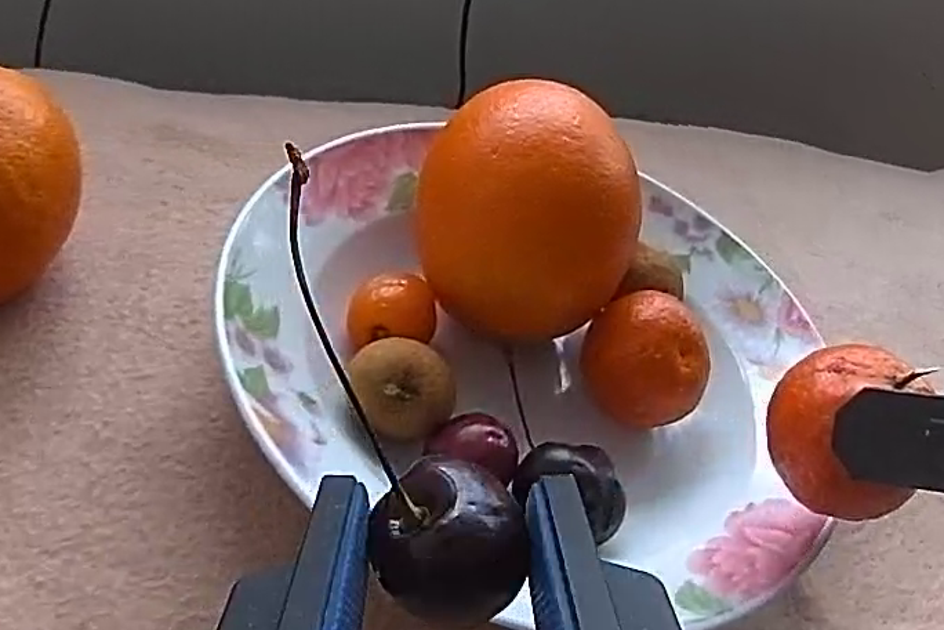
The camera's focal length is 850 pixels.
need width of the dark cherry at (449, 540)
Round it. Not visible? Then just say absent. 2cm.
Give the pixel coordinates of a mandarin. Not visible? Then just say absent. (803, 434)
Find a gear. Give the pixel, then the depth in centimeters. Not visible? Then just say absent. absent
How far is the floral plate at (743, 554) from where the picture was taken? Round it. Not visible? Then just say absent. 19cm.
